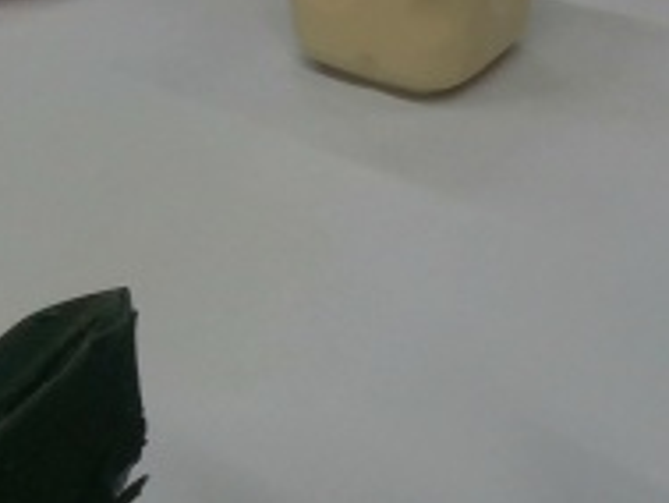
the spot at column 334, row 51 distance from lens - 0.312 metres
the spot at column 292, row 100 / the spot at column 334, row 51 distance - 0.026 metres
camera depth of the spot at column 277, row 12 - 0.382 metres
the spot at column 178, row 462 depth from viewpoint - 0.178 metres
